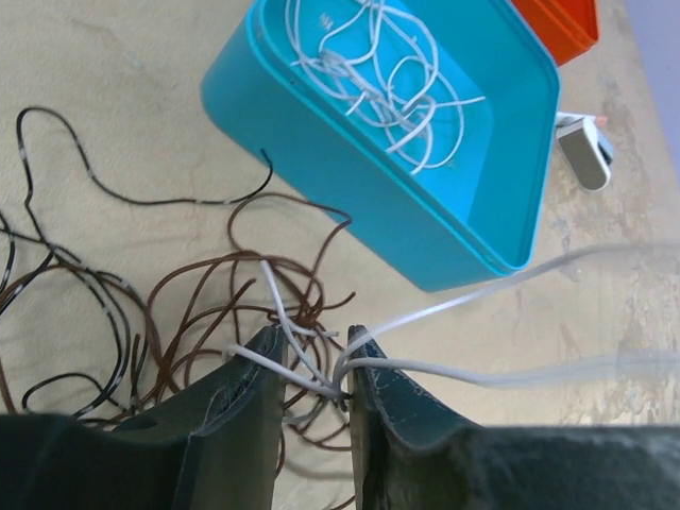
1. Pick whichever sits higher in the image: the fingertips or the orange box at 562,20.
the orange box at 562,20
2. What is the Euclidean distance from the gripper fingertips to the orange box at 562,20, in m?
around 0.347 meters
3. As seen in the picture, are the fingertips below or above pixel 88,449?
above
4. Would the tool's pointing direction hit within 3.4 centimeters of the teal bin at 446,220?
no
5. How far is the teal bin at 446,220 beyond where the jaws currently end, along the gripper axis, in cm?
around 8.0 centimeters
